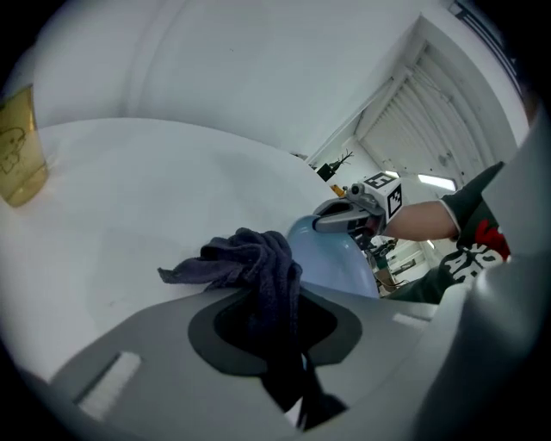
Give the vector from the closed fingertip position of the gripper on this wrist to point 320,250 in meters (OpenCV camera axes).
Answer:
(0.080, 0.005, 0.111)

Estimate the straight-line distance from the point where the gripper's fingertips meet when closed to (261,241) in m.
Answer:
0.037

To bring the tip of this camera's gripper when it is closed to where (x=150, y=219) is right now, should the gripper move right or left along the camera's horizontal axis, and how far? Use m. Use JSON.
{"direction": "left", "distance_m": 0.139}

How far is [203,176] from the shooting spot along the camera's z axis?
19.7cm

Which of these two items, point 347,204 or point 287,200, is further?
point 287,200

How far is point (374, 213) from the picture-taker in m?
0.186

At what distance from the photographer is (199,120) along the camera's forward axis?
11.97 inches

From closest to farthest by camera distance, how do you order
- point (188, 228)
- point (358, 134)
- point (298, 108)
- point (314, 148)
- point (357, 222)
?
point (188, 228) → point (357, 222) → point (298, 108) → point (314, 148) → point (358, 134)

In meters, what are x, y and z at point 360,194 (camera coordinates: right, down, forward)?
(0.172, -0.046, 0.221)

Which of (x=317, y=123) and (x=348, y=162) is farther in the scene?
(x=348, y=162)

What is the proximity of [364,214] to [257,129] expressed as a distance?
1.870 ft

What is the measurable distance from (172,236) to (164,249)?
17 mm

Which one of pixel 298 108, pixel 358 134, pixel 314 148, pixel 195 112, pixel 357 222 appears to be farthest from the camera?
pixel 358 134

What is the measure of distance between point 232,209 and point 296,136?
2.964ft

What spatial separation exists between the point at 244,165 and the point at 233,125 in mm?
261

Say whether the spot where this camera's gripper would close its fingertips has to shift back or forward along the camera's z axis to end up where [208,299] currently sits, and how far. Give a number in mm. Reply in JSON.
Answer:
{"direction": "back", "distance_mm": 43}

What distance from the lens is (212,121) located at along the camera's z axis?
0.339 metres

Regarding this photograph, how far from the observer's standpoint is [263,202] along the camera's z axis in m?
0.263

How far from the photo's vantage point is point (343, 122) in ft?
4.249

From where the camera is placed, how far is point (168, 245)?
111 millimetres

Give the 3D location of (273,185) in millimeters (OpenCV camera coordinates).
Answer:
(5, -86, 339)

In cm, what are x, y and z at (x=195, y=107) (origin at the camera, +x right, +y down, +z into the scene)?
(-20.7, -30.4, 26.1)

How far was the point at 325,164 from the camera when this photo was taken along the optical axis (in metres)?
3.022

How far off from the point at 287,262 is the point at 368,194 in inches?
8.55

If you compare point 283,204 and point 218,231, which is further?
point 283,204

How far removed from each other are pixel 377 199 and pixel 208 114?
487mm

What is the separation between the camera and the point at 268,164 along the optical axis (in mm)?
401
